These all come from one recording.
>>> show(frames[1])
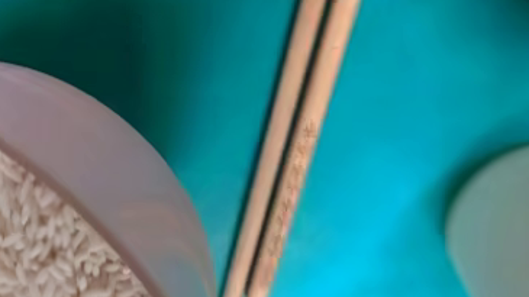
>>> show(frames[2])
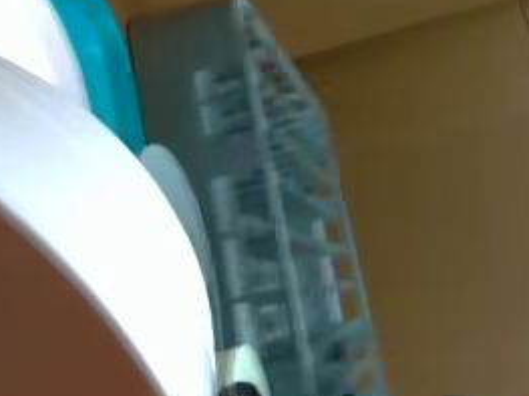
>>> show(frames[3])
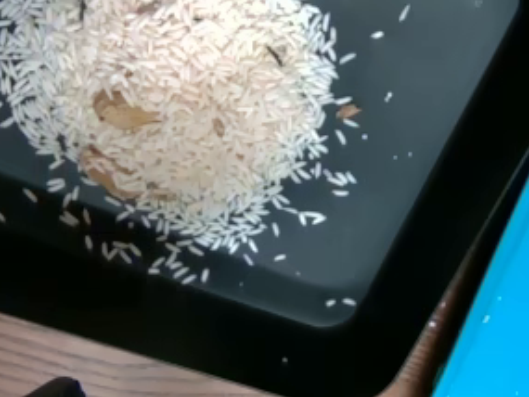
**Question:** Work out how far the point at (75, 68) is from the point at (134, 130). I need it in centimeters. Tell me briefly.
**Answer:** About 2.9 centimetres apart.

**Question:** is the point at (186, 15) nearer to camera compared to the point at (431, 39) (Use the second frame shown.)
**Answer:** Yes.

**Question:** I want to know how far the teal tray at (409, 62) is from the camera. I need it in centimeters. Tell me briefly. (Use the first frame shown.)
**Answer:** Depth: 14.7 centimetres.

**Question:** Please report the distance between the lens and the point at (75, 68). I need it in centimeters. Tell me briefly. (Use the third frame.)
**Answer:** Somewhere near 21.5 centimetres.

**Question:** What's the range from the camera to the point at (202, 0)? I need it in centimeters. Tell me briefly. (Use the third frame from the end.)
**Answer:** Approximately 13.2 centimetres.

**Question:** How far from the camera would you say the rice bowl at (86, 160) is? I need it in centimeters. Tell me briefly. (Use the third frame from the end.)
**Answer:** 7.3 centimetres from the camera.

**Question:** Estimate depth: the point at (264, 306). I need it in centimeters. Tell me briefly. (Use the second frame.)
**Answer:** 53.1 centimetres from the camera.

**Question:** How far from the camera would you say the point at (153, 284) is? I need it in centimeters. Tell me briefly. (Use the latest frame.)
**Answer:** Approximately 25.2 centimetres.

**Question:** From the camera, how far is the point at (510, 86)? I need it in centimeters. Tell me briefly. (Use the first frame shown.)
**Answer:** I'd estimate 15.3 centimetres.

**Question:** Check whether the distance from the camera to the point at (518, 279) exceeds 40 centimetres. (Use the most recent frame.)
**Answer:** No.

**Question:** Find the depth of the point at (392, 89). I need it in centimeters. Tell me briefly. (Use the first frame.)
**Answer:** Estimated at 14.9 centimetres.

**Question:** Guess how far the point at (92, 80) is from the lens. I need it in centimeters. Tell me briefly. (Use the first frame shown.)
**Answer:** The depth is 13.7 centimetres.

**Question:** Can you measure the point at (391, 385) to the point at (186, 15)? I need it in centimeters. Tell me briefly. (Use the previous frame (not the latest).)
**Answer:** 78.6 centimetres or so.

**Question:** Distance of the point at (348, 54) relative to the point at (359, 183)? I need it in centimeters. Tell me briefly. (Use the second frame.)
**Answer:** My estimate is 23.9 centimetres.

